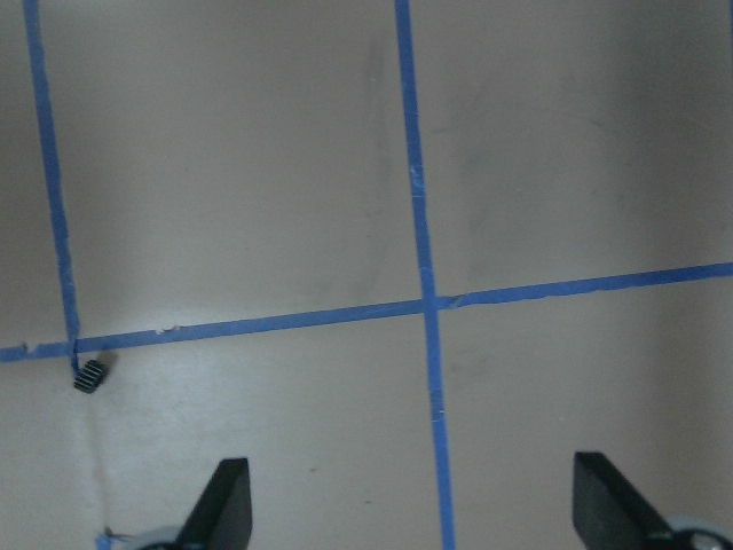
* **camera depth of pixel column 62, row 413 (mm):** 370
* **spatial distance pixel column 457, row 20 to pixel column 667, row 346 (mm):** 279
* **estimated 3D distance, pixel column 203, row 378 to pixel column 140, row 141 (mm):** 168
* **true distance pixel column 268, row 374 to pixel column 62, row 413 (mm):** 145
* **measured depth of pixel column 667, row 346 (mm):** 393
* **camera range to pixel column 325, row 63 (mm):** 361
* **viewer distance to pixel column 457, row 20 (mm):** 364
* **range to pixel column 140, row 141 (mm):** 358
